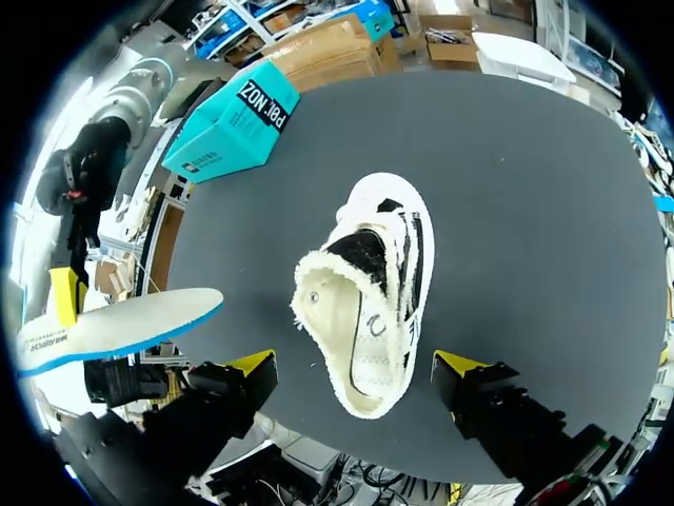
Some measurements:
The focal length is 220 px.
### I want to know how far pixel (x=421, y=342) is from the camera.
Approx. 0.224 m

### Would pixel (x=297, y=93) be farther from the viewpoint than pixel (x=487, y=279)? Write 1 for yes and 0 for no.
1

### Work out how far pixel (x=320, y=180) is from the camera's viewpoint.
Approx. 0.322 m

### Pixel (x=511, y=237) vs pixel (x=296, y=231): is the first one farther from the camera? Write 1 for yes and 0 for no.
0

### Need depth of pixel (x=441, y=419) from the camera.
Approx. 0.193 m

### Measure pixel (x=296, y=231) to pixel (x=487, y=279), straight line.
Approx. 0.262 m

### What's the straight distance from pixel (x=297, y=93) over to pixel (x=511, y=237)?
Approx. 0.539 m

